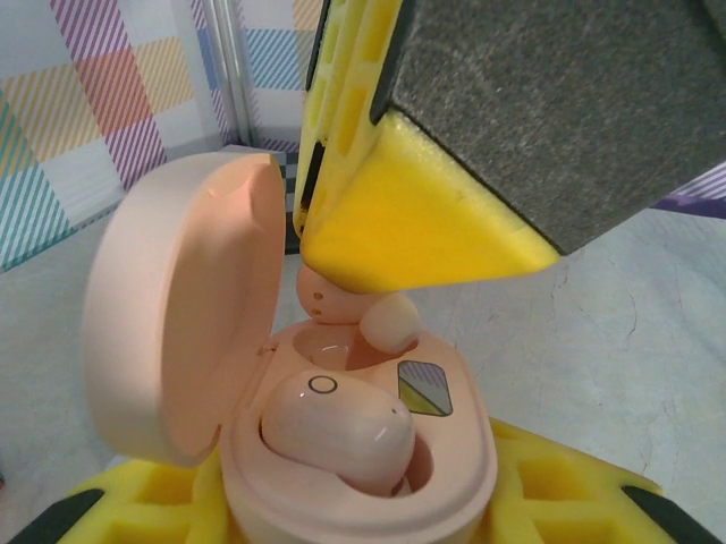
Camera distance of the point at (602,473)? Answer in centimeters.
6.6 centimeters
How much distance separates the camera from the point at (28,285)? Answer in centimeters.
44.6 centimeters
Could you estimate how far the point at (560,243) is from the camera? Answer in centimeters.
6.1 centimeters
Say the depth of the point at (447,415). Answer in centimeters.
7.1 centimeters
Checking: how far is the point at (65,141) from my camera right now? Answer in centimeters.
51.9 centimeters
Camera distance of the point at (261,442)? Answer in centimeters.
6.0 centimeters
